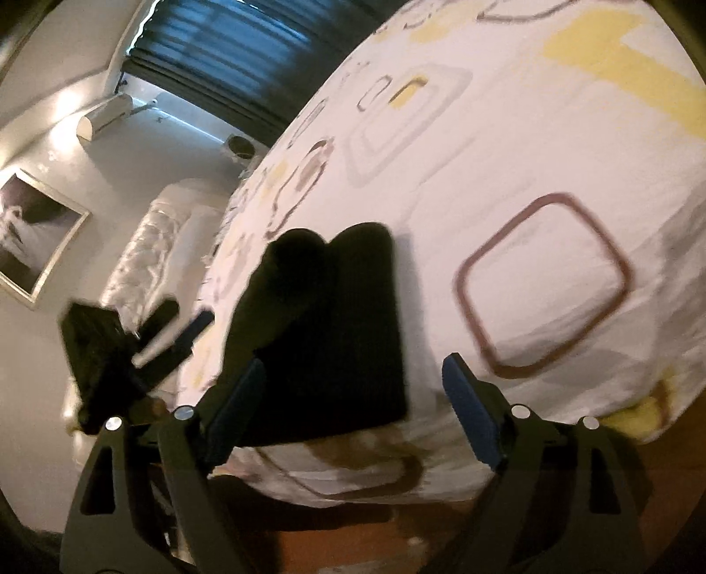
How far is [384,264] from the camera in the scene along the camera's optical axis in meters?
0.244

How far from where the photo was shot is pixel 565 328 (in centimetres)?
11.5

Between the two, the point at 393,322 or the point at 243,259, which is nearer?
the point at 393,322

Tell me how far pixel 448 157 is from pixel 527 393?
226 millimetres

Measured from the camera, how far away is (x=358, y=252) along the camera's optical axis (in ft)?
0.847

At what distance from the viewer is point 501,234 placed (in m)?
0.171

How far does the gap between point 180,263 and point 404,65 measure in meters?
1.432

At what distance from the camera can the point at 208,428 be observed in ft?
0.207

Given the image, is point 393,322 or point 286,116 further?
point 286,116

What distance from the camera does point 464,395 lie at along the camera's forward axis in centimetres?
8.6

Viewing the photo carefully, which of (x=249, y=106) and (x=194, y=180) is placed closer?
(x=194, y=180)

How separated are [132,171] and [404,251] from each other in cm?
262.5

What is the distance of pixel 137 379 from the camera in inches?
6.36

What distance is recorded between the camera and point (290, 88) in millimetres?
2356

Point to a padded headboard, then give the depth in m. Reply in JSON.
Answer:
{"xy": [145, 260], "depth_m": 1.218}

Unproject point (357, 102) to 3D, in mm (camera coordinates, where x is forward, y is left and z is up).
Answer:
(565, -11, 452)

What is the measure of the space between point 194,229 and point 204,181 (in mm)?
618

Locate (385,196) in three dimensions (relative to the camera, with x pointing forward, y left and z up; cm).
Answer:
(30.2, -3.7, 10.2)
